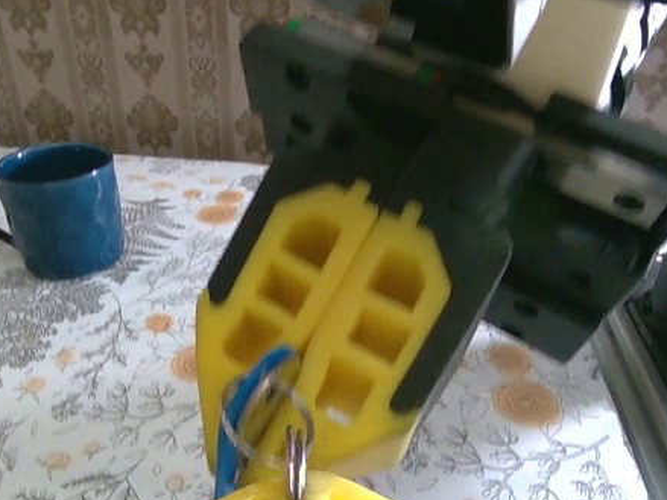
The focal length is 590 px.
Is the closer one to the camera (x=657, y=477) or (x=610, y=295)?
(x=610, y=295)

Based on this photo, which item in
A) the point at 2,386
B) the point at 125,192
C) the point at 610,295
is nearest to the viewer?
the point at 610,295

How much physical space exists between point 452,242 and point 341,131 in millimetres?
39

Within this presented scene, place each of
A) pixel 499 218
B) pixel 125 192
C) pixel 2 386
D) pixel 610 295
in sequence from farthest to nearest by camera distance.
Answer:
pixel 125 192
pixel 2 386
pixel 610 295
pixel 499 218

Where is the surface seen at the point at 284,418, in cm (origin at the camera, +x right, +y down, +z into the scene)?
(-0.9, 3.3, 11.3)

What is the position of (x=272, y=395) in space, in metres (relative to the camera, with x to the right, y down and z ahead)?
(-0.012, 0.029, 0.114)

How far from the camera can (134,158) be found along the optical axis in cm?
67.8

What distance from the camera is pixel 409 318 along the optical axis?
11.3cm

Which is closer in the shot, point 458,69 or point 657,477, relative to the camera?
point 458,69

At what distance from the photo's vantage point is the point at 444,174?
12.0 cm

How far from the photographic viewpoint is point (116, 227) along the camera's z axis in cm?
47.0

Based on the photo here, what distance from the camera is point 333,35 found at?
0.456 ft

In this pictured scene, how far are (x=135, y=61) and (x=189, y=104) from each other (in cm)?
7.7

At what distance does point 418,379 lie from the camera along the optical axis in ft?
0.36

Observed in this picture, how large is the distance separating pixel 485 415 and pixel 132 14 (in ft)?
1.89

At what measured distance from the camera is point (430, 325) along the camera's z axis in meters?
0.11

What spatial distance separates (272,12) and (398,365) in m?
0.61

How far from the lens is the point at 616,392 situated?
1.215 feet

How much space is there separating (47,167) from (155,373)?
0.22 meters

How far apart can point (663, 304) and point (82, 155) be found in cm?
44.6

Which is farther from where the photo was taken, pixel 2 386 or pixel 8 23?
pixel 8 23

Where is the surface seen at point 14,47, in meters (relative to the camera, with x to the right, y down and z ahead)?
(-0.388, -0.246, 0.705)

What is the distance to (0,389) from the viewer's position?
344 millimetres
